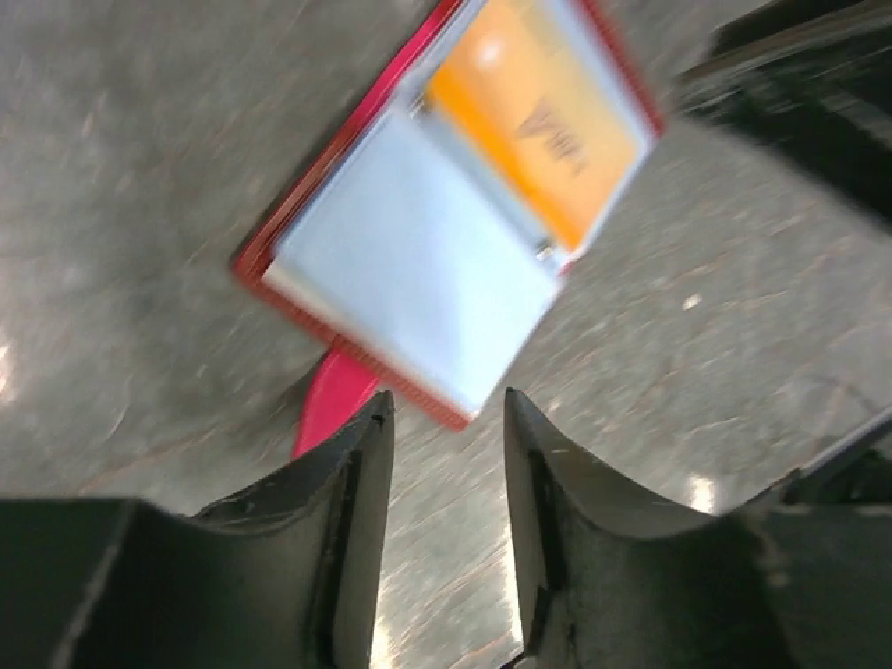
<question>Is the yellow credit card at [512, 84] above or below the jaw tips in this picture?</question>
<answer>above</answer>
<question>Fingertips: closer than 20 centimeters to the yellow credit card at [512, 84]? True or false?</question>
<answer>true</answer>
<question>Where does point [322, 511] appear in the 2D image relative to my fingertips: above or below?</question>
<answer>below</answer>
